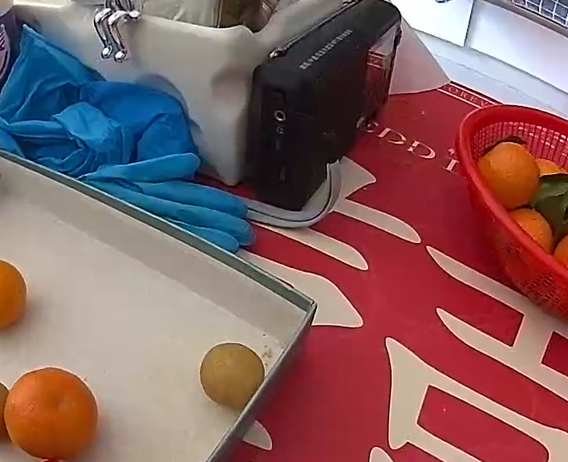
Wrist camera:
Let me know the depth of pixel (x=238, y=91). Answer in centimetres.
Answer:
24.1
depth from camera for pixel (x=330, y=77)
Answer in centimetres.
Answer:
23.5
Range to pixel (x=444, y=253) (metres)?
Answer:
0.269
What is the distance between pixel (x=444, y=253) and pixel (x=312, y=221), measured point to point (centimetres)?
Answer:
7.6
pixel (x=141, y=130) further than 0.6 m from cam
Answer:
No.
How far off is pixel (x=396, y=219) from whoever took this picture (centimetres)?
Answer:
28.4
